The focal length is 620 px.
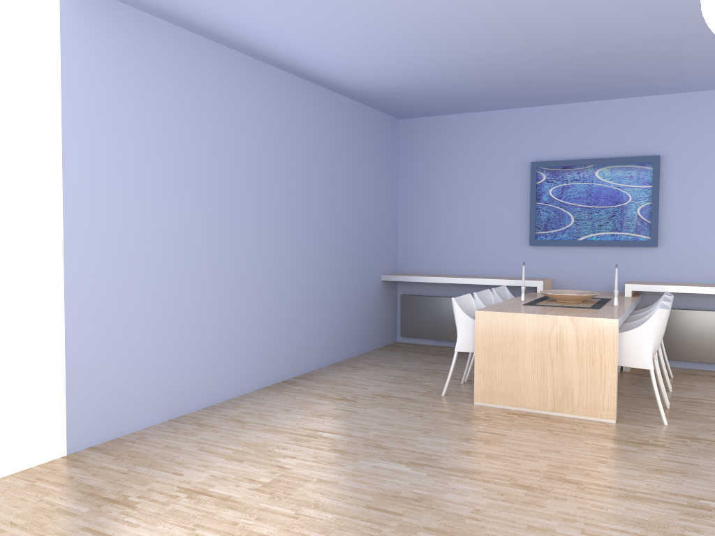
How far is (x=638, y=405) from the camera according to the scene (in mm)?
4721

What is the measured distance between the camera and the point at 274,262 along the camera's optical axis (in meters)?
5.29

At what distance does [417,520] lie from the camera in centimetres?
276

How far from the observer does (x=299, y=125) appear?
5.57 metres

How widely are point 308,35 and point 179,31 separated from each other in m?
0.89

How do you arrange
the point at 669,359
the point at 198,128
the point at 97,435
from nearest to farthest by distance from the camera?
1. the point at 97,435
2. the point at 198,128
3. the point at 669,359

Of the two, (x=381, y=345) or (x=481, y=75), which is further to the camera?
(x=381, y=345)

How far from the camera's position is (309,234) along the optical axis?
5767mm

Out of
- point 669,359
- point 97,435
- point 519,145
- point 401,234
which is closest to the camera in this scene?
point 97,435

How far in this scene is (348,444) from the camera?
3777 millimetres

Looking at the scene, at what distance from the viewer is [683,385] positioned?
17.6ft

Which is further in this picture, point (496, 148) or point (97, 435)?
point (496, 148)

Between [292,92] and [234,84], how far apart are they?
81 centimetres

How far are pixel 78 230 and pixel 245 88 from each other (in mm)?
1909

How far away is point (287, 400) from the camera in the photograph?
15.7 feet

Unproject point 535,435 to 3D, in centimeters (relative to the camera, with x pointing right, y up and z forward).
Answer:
(114, -107, 398)

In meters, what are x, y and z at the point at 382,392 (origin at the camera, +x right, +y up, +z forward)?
(0.21, -1.02, 5.06)

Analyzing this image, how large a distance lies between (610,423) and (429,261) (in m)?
3.43

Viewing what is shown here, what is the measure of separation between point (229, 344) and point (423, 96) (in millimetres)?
3211

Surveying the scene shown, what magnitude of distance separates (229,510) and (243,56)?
3430mm

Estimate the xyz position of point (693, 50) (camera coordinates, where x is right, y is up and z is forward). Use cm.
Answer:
(255, 165, 469)

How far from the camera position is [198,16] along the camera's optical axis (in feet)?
13.2

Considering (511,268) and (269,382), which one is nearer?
(269,382)
